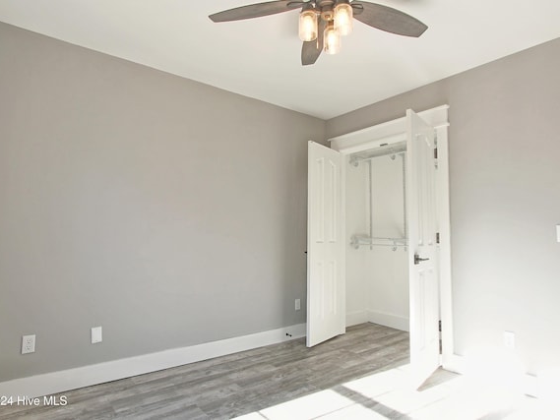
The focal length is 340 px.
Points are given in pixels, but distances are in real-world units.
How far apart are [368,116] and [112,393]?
342cm

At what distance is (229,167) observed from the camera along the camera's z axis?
3.42 metres

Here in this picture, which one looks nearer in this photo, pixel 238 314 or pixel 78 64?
pixel 78 64

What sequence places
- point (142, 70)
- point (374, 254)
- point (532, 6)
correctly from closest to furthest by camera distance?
point (532, 6)
point (142, 70)
point (374, 254)

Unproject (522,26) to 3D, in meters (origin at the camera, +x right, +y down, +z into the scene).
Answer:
(1.64, -1.24, 2.27)

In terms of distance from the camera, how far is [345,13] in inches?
66.5

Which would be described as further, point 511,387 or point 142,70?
point 142,70

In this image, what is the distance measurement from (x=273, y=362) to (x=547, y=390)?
6.74 ft

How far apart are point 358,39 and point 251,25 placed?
79cm

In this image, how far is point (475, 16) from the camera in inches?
86.1

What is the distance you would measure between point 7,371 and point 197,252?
4.92ft

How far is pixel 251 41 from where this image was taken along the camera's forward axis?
8.41 ft

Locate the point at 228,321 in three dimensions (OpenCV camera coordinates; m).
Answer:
(-0.49, 1.07, 3.33)

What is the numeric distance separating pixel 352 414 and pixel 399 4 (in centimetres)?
258

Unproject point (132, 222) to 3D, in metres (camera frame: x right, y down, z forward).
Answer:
(-1.20, 0.10, 2.86)

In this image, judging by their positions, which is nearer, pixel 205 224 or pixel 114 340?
pixel 114 340

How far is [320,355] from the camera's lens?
325 centimetres

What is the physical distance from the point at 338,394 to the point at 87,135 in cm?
268

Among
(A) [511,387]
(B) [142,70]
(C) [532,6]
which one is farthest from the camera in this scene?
(B) [142,70]

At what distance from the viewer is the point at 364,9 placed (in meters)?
1.76

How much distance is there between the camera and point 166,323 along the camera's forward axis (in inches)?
117

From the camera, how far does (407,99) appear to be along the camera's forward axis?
132 inches

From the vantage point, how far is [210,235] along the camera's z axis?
3.26 m
